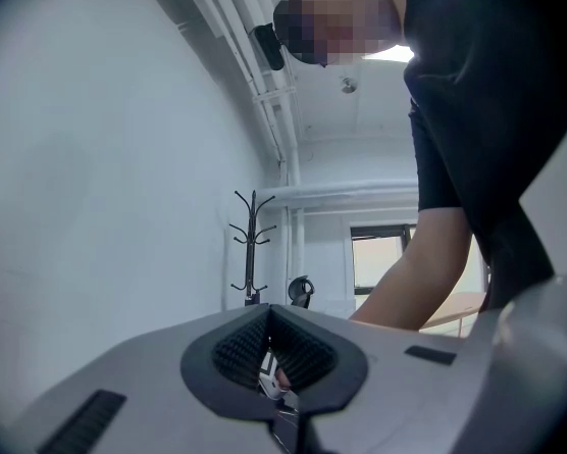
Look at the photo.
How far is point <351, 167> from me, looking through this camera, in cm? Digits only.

194.6

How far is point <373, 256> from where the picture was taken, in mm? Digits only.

2068

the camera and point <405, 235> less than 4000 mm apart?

Yes

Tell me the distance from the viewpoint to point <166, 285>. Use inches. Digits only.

23.1

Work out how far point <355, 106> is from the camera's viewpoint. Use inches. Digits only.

65.8

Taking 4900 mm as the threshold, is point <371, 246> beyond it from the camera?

No

